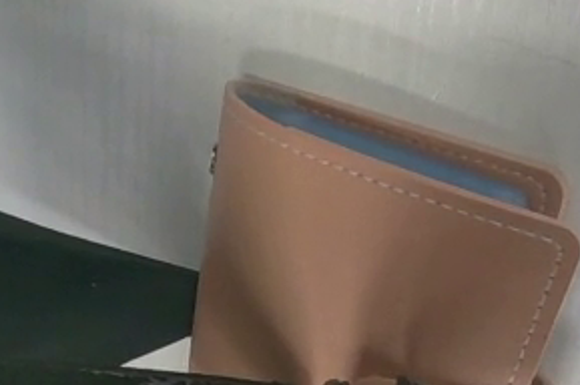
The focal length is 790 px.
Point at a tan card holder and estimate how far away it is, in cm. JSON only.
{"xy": [370, 263], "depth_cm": 14.7}
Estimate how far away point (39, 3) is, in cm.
18.4
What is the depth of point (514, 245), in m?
0.137
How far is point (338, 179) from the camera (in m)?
0.143
